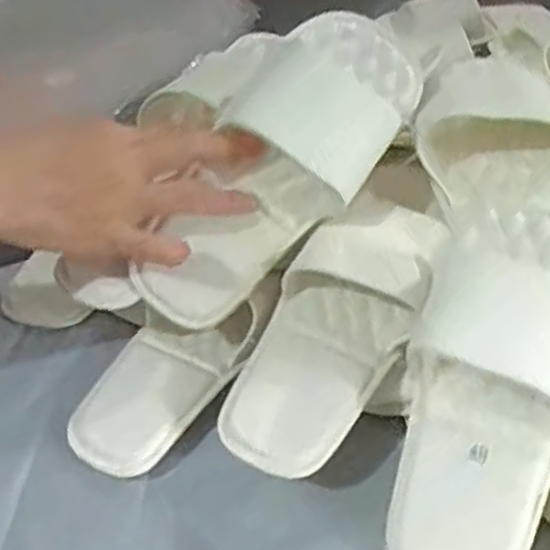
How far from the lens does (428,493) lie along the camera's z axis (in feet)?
1.412

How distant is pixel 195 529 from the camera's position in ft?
1.531

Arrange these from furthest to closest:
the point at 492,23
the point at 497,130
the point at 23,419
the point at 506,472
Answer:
the point at 492,23 > the point at 23,419 > the point at 497,130 > the point at 506,472

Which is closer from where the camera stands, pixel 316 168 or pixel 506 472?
pixel 506 472

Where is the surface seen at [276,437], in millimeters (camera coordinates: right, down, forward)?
(1, 102, 468)

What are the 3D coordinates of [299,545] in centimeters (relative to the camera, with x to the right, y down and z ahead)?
(1.5, 16.5, 45.6)

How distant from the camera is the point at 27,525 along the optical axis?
0.477 meters

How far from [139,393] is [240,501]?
0.106 m

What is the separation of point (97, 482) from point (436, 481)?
21.8 cm

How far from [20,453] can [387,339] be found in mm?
261

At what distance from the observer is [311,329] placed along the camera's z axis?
507mm

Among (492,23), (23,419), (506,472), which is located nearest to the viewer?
(506,472)

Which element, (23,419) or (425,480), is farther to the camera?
(23,419)

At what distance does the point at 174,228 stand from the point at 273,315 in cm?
9.3

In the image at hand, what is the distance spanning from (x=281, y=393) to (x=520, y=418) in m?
0.149

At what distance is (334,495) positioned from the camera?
0.478m

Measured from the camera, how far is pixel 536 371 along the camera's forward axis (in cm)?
42.4

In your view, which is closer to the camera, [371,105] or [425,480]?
[425,480]

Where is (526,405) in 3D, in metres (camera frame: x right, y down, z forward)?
(0.144, 0.074, 0.424)

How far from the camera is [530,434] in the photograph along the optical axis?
42.3 centimetres

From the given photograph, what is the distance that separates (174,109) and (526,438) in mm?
332

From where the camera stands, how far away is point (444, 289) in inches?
17.49

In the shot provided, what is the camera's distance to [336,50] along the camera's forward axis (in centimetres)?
48.2
